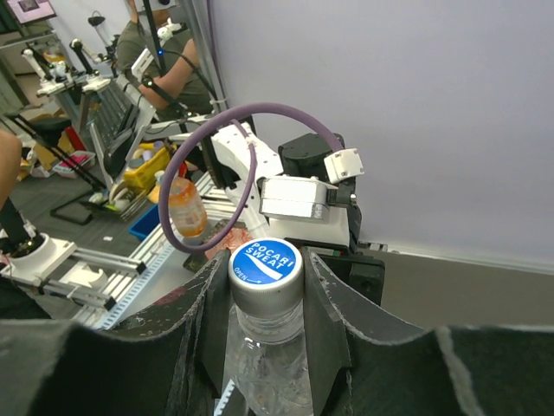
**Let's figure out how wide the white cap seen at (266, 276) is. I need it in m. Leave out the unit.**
0.027

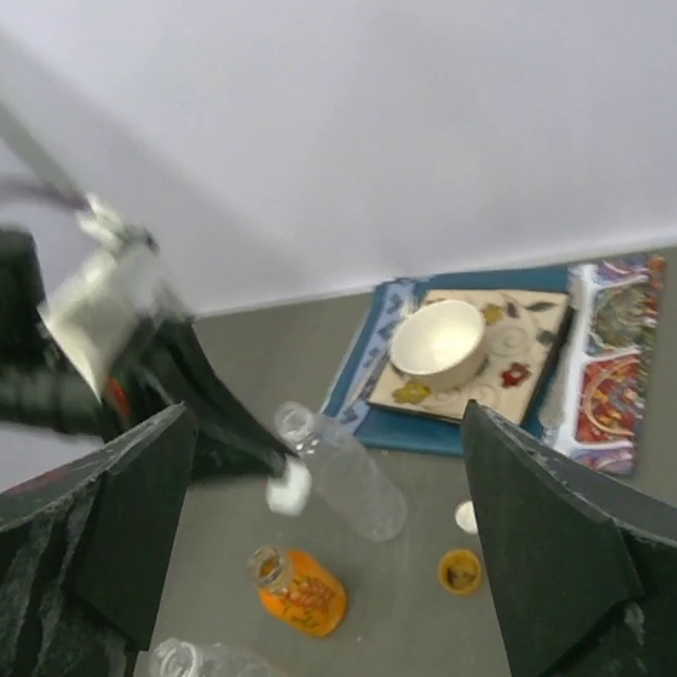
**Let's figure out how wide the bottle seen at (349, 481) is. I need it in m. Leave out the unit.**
0.059

